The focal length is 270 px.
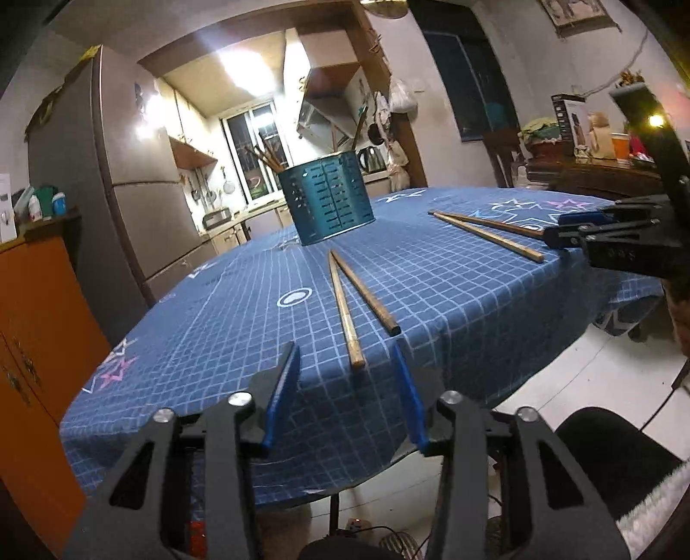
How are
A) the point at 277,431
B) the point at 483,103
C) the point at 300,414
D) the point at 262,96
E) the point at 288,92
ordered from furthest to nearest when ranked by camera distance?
the point at 262,96
the point at 288,92
the point at 483,103
the point at 300,414
the point at 277,431

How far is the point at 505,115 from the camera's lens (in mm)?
1569

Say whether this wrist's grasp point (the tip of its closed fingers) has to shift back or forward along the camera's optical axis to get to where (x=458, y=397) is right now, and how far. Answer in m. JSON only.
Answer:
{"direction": "back", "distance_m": 0.055}

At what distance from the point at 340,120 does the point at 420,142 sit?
1.035 meters

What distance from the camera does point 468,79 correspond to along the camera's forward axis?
4.531 feet

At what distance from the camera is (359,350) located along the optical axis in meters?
0.142

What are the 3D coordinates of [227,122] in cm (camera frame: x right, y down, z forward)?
(-164.5, -226.3, 290.6)

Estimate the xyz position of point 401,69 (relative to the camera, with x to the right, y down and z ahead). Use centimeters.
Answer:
(34.4, -133.6, 120.8)

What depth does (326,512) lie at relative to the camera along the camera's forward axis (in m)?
0.604

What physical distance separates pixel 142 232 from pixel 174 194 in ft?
1.235

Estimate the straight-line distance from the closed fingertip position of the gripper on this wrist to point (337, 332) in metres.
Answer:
0.042

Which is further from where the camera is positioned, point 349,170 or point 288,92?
point 288,92

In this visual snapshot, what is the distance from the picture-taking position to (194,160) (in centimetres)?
247.8

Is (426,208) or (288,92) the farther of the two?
(288,92)

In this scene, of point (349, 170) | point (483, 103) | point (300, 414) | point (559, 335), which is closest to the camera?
point (300, 414)

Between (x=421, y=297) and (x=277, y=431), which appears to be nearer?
(x=277, y=431)

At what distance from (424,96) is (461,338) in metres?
1.728

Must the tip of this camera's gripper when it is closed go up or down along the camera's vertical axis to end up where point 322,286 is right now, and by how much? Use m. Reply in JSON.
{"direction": "up", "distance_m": 0.034}

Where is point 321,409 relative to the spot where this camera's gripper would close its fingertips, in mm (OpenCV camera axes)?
(-14, 35, 6)

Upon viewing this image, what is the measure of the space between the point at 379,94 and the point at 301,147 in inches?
84.16

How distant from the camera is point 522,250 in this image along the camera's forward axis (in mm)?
182

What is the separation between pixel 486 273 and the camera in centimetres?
17.8

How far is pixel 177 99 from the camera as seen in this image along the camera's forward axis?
1663 mm

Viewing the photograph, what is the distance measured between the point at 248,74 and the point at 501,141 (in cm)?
258.6

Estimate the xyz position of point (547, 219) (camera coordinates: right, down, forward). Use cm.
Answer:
(23.5, -7.7, 23.7)

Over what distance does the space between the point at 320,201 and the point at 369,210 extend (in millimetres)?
97

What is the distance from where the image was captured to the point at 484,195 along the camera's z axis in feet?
1.458
